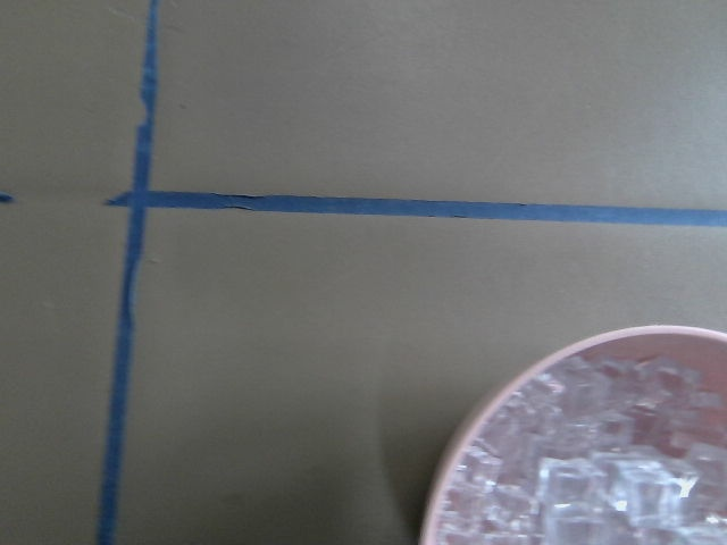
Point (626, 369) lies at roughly 26.9 cm from the camera.
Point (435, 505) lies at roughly 21.2 cm from the camera.
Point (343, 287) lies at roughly 31.4 cm from the camera.
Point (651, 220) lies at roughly 32.4 cm from the camera.
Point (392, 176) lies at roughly 32.1 cm from the camera.
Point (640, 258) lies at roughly 32.2 cm from the camera.
